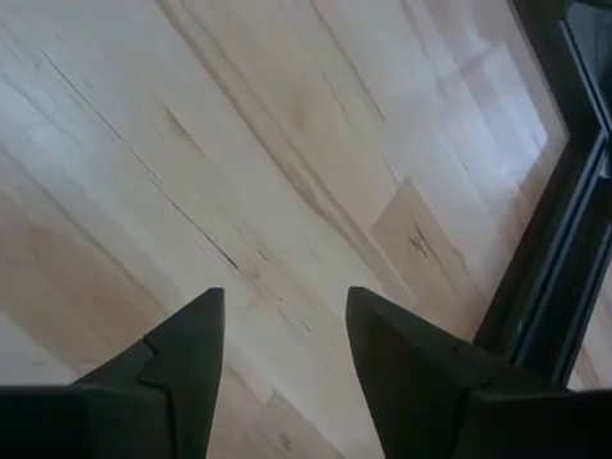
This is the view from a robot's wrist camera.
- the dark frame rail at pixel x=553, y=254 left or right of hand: right
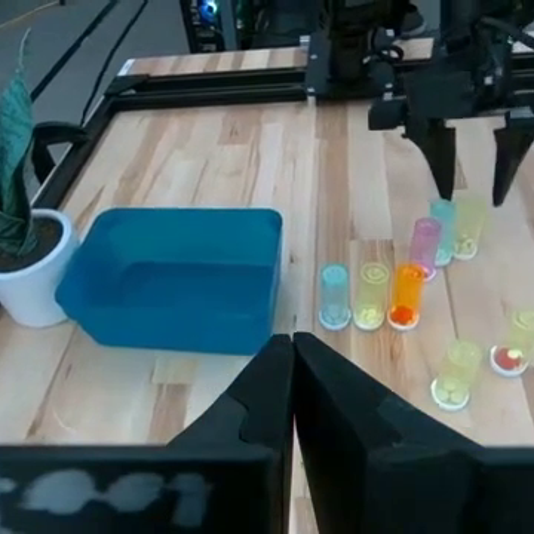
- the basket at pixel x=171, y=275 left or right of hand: left
